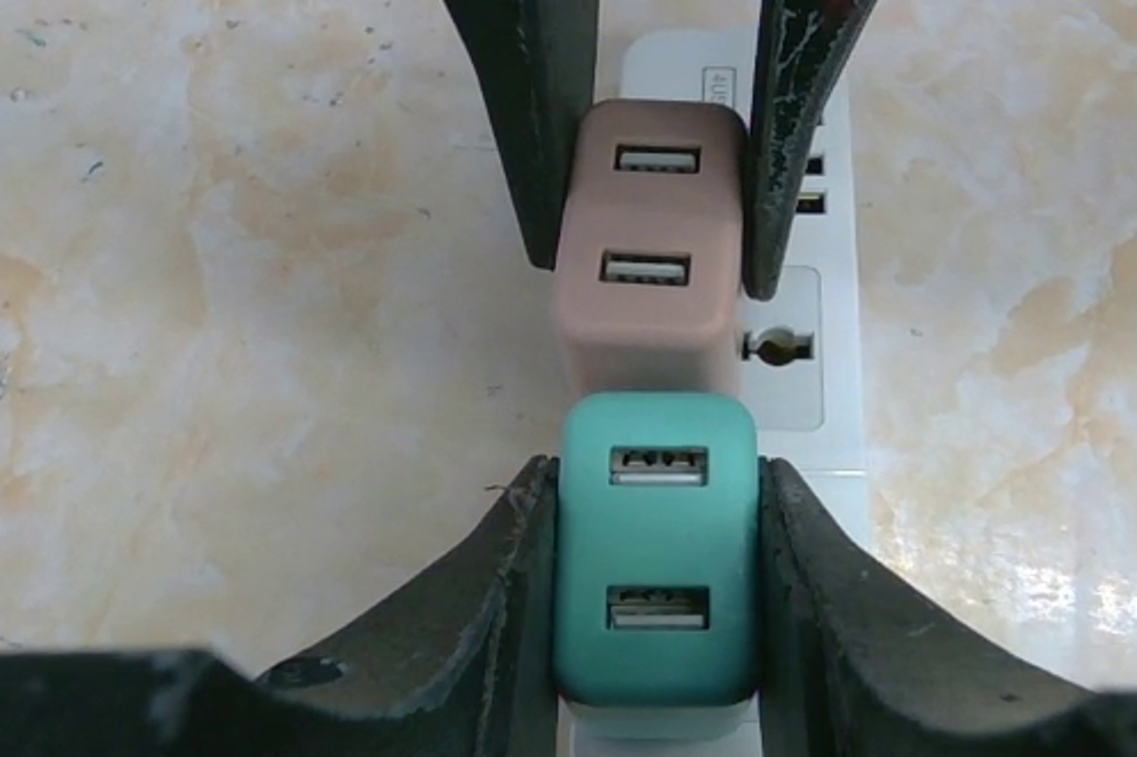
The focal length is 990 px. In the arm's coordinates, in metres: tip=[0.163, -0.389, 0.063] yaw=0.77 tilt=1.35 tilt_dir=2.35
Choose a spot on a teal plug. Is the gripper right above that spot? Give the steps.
Teal plug: pixel (653, 598)
Spot straight below the gripper: (661, 484)
Error right in the image ≈ 0.000 m
Error up in the image ≈ -0.023 m
Image right, in the arm's axes = (cos(yaw), sin(yaw)) = (cos(0.77), sin(0.77)) = (0.718, 0.696)
Image up, in the arm's axes = (-sin(yaw), cos(yaw)) = (-0.696, 0.718)
Move = error right * image right + error up * image up = 0.000 * (0.718, 0.696) + (-0.023) * (-0.696, 0.718) = (0.016, -0.017) m
Target = tip + move = (0.163, -0.389) + (0.016, -0.017) = (0.179, -0.406) m
Distance to move = sqrt(0.016^2 + (-0.017)^2) = 0.023 m
Lined up (within 0.02 m)? 0.023 >= 0.02, so no
